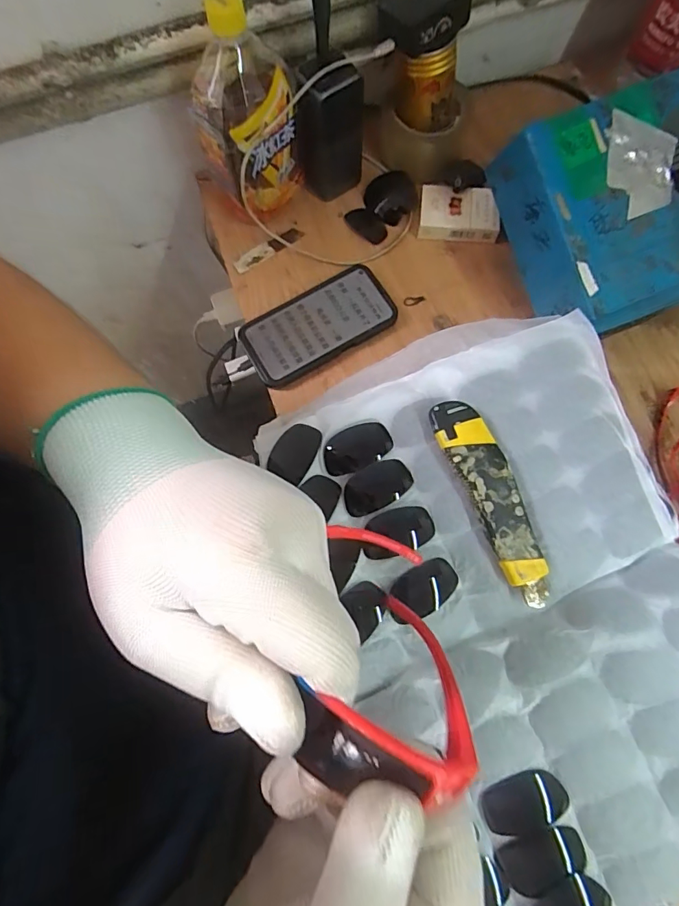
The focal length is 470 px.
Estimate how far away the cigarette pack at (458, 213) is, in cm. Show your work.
Opposite edges: (420, 213), (499, 213)
True span across the view ≈ 9.0 cm
Span in the image = 499 - 420 = 79 px
Distance from the camera = focal length * true span / span in the image = 470 * 9.0 / 79 = 53.5 cm
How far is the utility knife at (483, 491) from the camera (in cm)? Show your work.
Opposite edges: (446, 401), (547, 602)
True span across the view ≈ 16.6 cm
Span in the image = sqrt((547 - 446)^2 + (602 - 401)^2) = 225 px
Distance from the camera = focal length * true span / span in the image = 470 * 16.6 / 225 = 34.7 cm
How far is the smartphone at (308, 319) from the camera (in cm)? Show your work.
Opposite edges: (252, 364), (383, 287)
True span across the view ≈ 16.5 cm
Span in the image = sqrt((383 - 252)^2 + (364 - 287)^2) = 152 px
Distance from the camera = focal length * true span / span in the image = 470 * 16.5 / 152 = 51.0 cm
